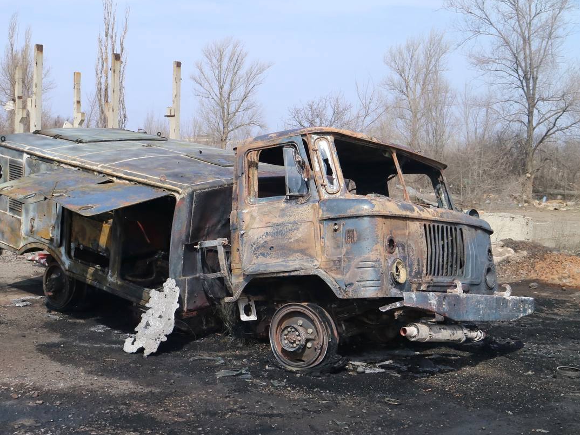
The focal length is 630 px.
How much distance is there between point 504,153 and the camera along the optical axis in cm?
2657

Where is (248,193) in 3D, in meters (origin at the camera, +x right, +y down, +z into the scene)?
(-0.40, -0.24, 6.15)

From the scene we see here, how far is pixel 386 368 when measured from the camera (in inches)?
237

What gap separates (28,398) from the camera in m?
4.86

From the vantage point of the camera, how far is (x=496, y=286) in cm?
645

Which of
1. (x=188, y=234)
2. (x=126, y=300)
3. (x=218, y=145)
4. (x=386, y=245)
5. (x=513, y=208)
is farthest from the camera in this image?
(x=218, y=145)

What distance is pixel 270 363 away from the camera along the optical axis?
19.9ft

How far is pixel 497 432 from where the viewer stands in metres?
4.41

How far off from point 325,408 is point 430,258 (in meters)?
1.61

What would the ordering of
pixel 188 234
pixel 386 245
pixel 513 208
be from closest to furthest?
pixel 386 245
pixel 188 234
pixel 513 208

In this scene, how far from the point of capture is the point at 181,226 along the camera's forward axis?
648 centimetres

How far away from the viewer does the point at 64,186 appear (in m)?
6.88

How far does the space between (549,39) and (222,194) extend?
2293cm

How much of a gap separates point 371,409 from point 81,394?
2.29m

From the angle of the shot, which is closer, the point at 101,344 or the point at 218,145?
the point at 101,344

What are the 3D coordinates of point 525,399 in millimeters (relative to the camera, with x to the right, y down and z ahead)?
(1882, 1455, 5130)

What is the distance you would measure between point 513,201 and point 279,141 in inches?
761

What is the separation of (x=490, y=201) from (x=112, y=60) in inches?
536

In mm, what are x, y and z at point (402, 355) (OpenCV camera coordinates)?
(1147, 1413, 6507)

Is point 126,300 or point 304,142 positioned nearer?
point 304,142

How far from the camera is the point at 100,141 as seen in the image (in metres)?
8.82

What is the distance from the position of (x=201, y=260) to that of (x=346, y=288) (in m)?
1.96
